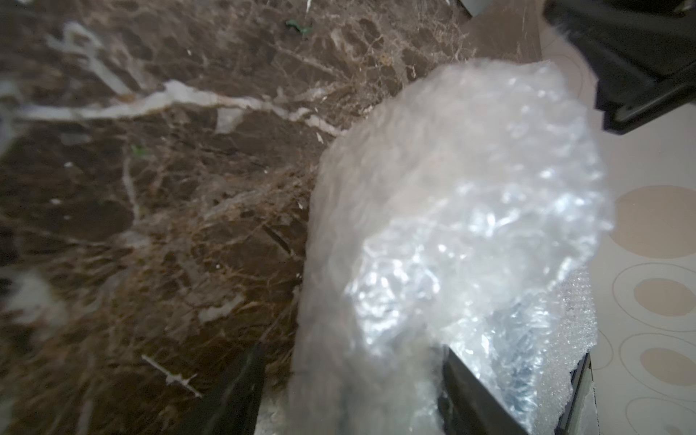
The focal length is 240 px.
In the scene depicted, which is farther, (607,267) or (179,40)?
(607,267)

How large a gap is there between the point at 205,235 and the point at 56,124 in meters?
0.048

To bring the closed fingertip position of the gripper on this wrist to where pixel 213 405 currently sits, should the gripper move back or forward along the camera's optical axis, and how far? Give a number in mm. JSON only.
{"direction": "back", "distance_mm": 30}

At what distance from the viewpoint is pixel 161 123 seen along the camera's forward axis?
0.273 ft

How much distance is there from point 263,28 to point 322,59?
3.0 cm

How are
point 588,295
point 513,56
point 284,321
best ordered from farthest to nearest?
1. point 588,295
2. point 513,56
3. point 284,321

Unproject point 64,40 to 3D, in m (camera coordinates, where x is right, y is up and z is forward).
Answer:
(-0.081, 0.048, 0.070)

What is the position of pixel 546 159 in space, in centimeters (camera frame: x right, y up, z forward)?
(5.2, 1.4, 6.2)

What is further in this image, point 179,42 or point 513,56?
point 513,56

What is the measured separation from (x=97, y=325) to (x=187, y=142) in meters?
0.060

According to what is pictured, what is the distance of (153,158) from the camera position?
0.267ft

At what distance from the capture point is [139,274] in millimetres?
78

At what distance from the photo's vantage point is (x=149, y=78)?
0.082 m

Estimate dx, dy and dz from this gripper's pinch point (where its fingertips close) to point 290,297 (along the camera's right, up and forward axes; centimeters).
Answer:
(-2.4, 1.7, 1.3)

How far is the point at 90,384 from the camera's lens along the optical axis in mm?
70

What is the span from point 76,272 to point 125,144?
3.8cm

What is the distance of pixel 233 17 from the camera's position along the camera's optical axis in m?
0.099

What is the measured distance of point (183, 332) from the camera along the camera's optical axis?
8.4cm

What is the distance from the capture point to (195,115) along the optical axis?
0.089 m

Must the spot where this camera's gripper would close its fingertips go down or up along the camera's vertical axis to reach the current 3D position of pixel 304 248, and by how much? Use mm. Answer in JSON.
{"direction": "up", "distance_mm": 37}

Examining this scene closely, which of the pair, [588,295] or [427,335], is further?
[588,295]

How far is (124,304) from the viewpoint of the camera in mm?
75

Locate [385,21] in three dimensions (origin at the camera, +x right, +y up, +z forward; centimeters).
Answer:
(2.6, 11.6, 15.4)

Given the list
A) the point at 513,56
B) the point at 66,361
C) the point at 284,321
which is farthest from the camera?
the point at 513,56

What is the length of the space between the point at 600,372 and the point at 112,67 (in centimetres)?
74.7

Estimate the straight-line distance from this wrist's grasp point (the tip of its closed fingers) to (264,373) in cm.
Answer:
3.3

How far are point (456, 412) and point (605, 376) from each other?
633mm
